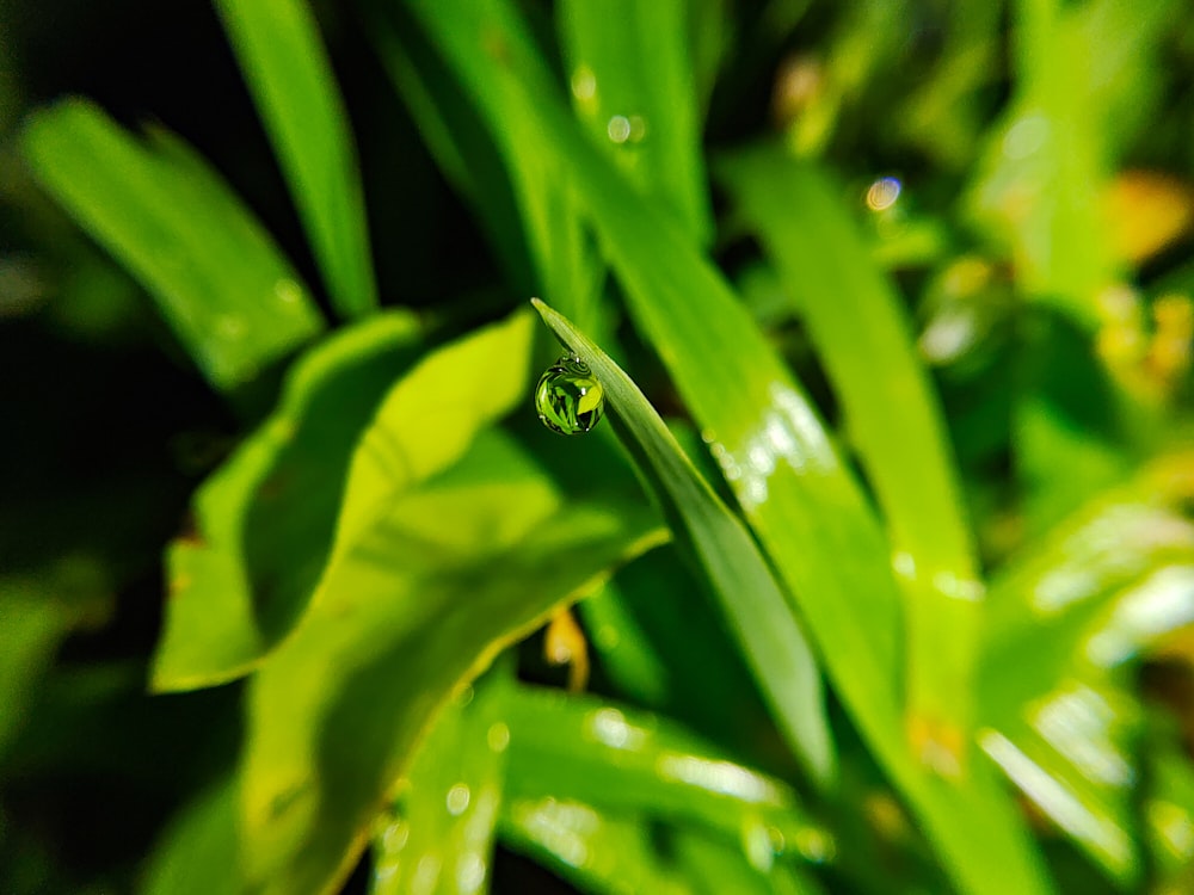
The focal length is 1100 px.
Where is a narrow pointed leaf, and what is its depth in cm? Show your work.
Pixel: (721, 557)
Opposite edges: (535, 300), (832, 772)
Size in pixels = sqrt((832 - 535)^2 + (772 - 300)^2) = 558 px
Physical size: about 2.4 cm
Distance = focal length * physical size / size in pixels = 1100 * 2.4 / 558 = 4.7 cm
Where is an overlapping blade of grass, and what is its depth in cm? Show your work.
Pixel: (881, 425)
Opposite edges: (791, 158), (958, 769)
Size in pixels = sqrt((958 - 791)^2 + (769 - 158)^2) = 633 px
Physical size: about 3.4 cm
Distance = focal length * physical size / size in pixels = 1100 * 3.4 / 633 = 5.9 cm
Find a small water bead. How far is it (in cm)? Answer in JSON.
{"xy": [570, 396], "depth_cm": 4.2}
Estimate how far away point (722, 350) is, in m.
0.051
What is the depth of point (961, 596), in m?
0.058
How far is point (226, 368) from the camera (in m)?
0.061
